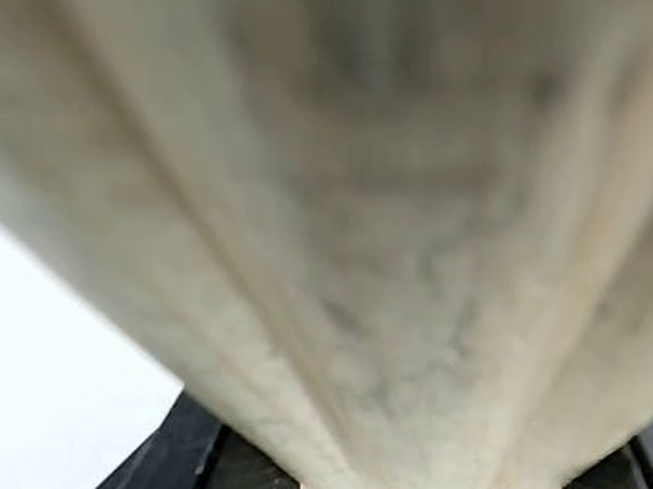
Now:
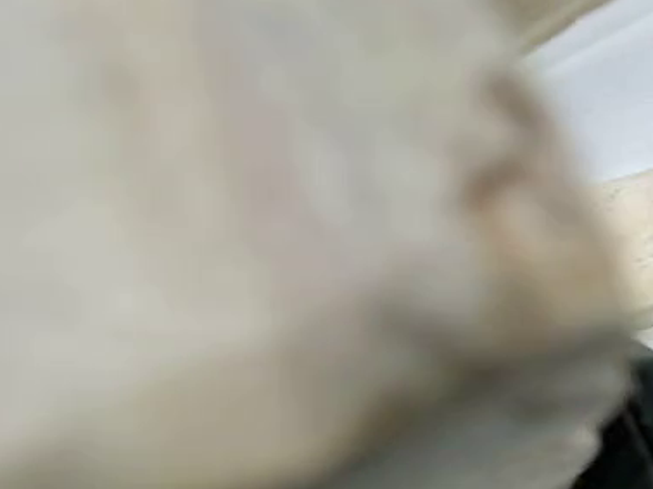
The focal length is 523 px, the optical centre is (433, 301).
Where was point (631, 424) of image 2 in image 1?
on the gripper
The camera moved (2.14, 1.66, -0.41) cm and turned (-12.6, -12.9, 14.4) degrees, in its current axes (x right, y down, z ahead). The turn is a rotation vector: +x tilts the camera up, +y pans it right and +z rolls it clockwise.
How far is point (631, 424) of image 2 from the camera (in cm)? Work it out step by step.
Match in image 1: it moves with the camera, so can't triangulate
Depth by eye ≈ 6.8 cm
